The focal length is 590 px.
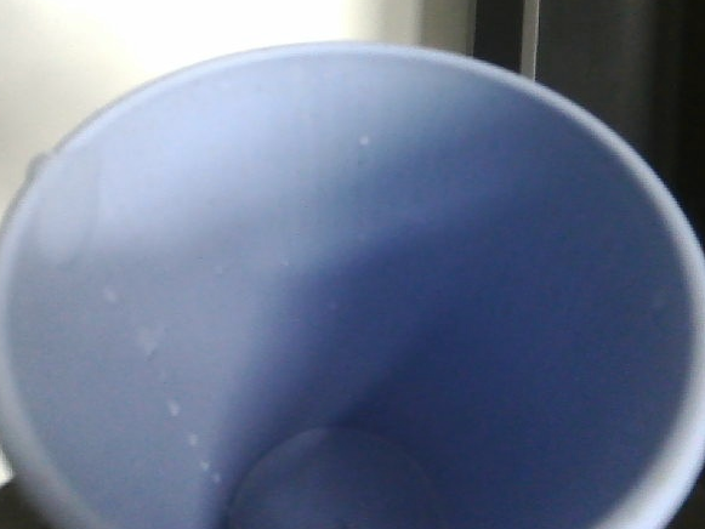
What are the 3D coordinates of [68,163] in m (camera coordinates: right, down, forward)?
(-0.038, -0.014, 0.080)

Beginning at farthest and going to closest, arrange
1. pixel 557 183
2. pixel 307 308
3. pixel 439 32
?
pixel 439 32, pixel 307 308, pixel 557 183

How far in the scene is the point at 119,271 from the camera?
88 millimetres

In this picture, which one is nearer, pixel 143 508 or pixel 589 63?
pixel 143 508

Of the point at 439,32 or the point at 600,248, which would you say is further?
the point at 439,32

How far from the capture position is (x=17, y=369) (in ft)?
0.200

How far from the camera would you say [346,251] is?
0.123 meters

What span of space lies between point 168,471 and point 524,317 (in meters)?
0.061

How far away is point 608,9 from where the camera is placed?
313 mm

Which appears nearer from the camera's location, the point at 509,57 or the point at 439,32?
the point at 509,57

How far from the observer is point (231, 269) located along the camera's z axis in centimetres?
11.2

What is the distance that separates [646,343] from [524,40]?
0.215 metres

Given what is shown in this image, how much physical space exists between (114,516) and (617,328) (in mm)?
65

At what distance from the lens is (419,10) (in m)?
0.346

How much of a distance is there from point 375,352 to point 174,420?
0.166 ft

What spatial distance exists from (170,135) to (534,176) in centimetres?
5.9

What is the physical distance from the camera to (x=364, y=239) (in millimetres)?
122

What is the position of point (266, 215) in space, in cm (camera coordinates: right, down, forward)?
(-1.6, -0.9, 11.2)

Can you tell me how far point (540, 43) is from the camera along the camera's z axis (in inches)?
11.68

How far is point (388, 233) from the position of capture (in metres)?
0.122

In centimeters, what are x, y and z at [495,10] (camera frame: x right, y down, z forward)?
(6.4, -11.4, 26.8)

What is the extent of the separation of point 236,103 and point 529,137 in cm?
4.9

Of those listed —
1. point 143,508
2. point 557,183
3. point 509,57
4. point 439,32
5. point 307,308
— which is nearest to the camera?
point 143,508
